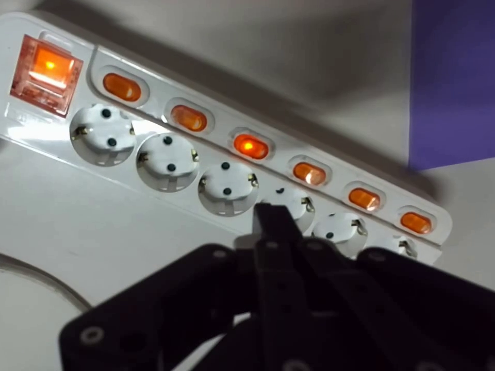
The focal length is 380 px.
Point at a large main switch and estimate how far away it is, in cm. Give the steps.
Location: (47, 75)
Endpoints: (35, 105), (55, 45)
Size in the image = √((55 - 35)² + (105 - 45)²) = 63 px
True size ≈ 3.6 cm
Distance from the camera = focal length × true size / size in the image = 380 × 3.6 / 63 = 21.7 cm
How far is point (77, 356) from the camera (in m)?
0.079
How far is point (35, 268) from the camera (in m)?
0.314
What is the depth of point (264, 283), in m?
0.099
